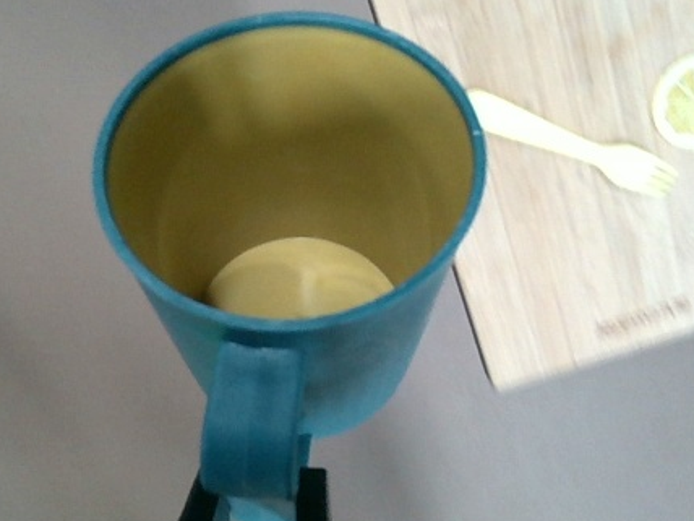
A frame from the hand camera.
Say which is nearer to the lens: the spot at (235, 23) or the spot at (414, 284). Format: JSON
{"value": "spot at (414, 284)"}
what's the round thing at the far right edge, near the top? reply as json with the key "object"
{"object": "lemon slice"}
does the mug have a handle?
yes, it has a handle.
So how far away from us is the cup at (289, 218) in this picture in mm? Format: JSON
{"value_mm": 209}
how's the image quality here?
a bit soft and grainy, overexposed at upper right
